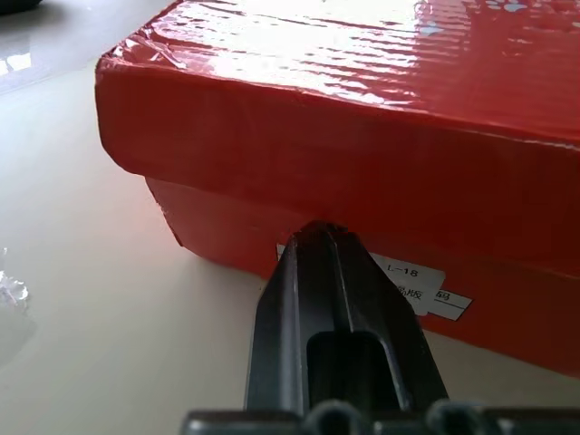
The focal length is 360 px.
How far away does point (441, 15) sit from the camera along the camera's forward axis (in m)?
0.10

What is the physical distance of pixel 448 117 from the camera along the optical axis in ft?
0.21

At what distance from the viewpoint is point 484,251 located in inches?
2.92

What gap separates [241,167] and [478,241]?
0.177 ft

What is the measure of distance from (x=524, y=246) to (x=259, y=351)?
55mm

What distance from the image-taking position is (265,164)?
81 mm

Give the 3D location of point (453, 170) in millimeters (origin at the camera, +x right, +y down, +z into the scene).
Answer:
(31, -9, 67)

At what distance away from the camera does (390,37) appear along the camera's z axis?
8.7 centimetres

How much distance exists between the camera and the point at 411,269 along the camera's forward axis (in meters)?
0.10

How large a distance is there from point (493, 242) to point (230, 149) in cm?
5.9

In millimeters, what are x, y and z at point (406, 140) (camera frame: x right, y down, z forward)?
(22, -15, 67)

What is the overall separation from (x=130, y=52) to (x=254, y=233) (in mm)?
57

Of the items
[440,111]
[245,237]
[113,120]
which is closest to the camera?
[440,111]

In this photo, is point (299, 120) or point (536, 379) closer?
point (299, 120)

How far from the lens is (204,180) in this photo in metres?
0.09

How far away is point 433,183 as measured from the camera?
70 millimetres

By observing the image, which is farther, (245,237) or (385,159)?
(245,237)

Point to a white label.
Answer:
(411, 291)
